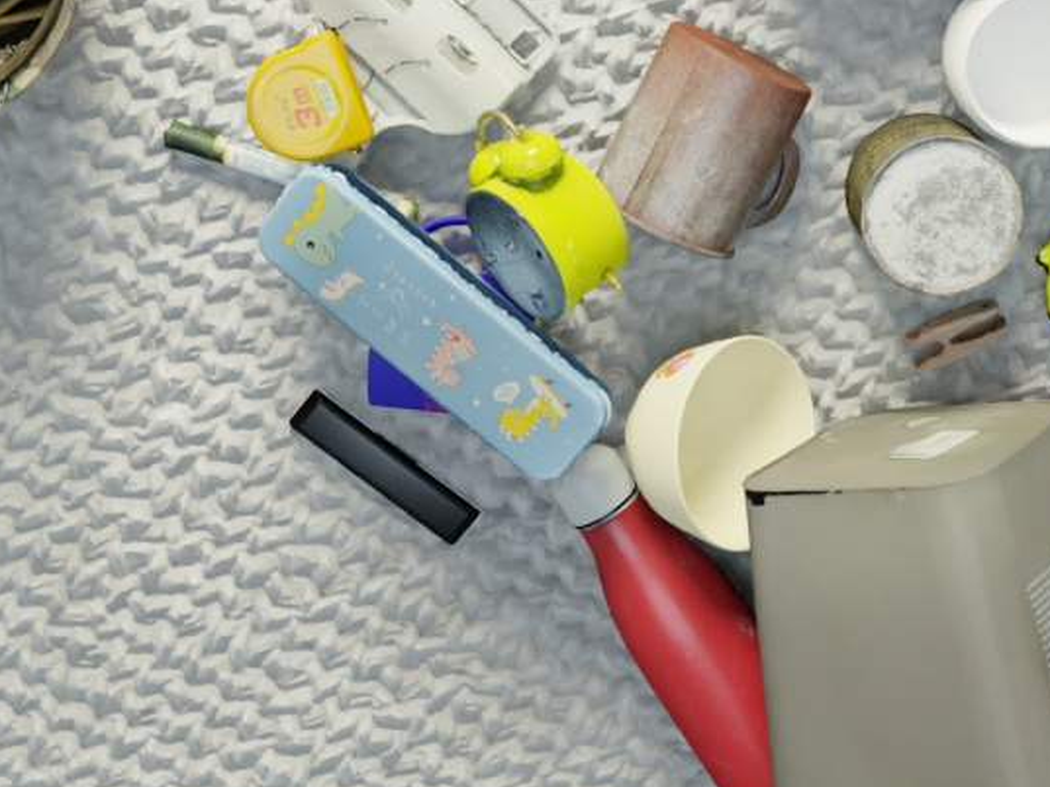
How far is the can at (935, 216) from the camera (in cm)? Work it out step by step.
Edge pixels: (934, 113), (934, 295)
Actual span across the line of sight ≈ 10.1 cm
Span in the image = 295 − 113 = 182 px
Focal length ≈ 1800 px
Distance from the camera = focal length × actual span ÷ span in the image = 1800 × 10.1 ÷ 182 = 99.9 cm
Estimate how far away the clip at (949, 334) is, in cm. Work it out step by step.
Edge pixels: (911, 357), (1003, 313)
Actual span across the line of sight ≈ 5.9 cm
Span in the image = √((1003 − 911)² + (357 − 313)²) = 102 px
Distance from the camera = focal length × actual span ÷ span in the image = 1800 × 5.9 ÷ 102 = 104.1 cm
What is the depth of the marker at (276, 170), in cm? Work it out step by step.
Edge pixels: (163, 130), (419, 215)
Actual span across the line of sight ≈ 15.2 cm
Span in the image = √((419 − 163)² + (215 − 130)²) = 270 px
Distance from the camera = focal length × actual span ÷ span in the image = 1800 × 15.2 ÷ 270 = 101.3 cm
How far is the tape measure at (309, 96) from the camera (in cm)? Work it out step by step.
Edge pixels: (283, 48), (325, 161)
Actual span across the line of sight ≈ 6.3 cm
Span in the image = √((325 − 283)² + (161 − 48)²) = 121 px
Distance from the camera = focal length × actual span ÷ span in the image = 1800 × 6.3 ÷ 121 = 93.7 cm
